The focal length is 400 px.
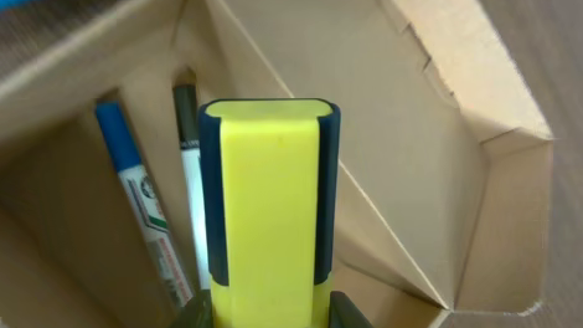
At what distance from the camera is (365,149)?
184mm

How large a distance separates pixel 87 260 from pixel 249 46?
6.14 inches

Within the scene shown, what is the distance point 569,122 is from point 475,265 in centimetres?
23.5

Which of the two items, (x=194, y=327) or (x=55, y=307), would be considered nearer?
(x=194, y=327)

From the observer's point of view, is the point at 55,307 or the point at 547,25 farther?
the point at 547,25

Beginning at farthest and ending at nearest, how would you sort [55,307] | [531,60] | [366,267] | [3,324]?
[531,60] > [366,267] > [55,307] > [3,324]

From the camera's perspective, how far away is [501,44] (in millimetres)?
237

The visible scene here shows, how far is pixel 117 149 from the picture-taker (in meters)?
0.218

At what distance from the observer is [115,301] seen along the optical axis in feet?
0.751

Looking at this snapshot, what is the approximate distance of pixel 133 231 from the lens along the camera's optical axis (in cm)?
23.2

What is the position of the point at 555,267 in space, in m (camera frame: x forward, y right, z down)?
(0.359, 0.229, 0.090)

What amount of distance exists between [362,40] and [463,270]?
0.129 metres

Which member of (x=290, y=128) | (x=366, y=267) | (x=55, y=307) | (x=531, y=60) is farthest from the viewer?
(x=531, y=60)

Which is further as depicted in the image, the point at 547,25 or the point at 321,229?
the point at 547,25

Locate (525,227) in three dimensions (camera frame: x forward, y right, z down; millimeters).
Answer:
(220, 124, 34)

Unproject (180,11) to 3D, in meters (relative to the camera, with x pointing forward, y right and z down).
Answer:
(0.187, -0.053, -0.072)

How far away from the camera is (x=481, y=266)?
8.27 inches

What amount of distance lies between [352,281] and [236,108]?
0.193 m

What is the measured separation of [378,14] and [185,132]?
5.15 inches

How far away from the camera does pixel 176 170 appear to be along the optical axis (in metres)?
0.240

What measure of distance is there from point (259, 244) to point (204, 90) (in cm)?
18.3

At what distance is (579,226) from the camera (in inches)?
14.59

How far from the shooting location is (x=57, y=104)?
0.180 meters
